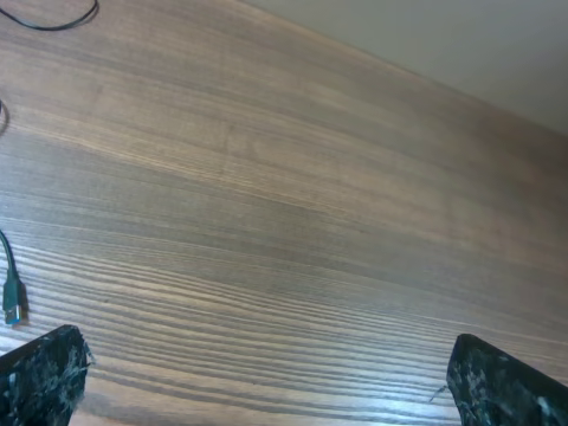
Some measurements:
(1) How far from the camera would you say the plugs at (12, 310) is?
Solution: ~12.5 in
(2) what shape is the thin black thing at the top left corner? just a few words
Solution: a thin, curved line
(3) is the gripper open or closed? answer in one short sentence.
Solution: the gripper is open.
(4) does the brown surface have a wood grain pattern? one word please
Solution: yes
